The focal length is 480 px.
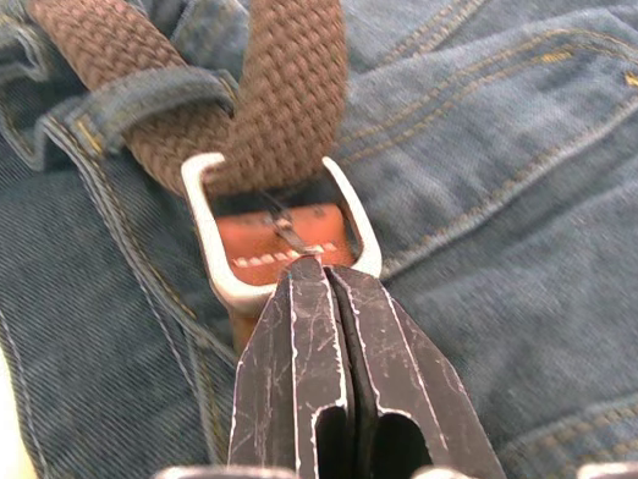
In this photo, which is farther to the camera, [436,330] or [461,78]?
[461,78]

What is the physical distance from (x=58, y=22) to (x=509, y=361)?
0.141 metres

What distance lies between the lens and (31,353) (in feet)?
0.364

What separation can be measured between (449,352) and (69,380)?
8.5 centimetres

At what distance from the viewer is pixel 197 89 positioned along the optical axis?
0.120 metres

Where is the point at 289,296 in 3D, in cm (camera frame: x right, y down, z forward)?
(-0.5, 0.9, 7.6)

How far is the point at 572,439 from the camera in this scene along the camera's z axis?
0.097m

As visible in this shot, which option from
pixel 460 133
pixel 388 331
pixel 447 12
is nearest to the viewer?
pixel 388 331

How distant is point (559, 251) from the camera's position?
11.6 centimetres

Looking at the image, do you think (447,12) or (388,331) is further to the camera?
(447,12)

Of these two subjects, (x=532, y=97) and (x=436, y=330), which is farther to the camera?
(x=532, y=97)

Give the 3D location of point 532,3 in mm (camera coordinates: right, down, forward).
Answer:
(73, -80, 163)

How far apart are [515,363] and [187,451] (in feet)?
0.232

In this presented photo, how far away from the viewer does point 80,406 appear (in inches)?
4.11

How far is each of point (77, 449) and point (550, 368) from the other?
10.0 centimetres

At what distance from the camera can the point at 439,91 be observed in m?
0.140

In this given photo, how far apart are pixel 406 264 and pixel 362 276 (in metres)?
0.032

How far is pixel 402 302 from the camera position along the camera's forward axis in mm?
112

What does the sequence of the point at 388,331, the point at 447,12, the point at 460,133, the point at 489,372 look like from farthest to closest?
the point at 447,12 → the point at 460,133 → the point at 489,372 → the point at 388,331

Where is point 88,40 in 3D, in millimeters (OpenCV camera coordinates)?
(-62, -53, 123)

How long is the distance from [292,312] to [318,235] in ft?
0.129

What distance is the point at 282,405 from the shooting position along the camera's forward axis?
2.32 inches

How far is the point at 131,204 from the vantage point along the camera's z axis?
11.8cm
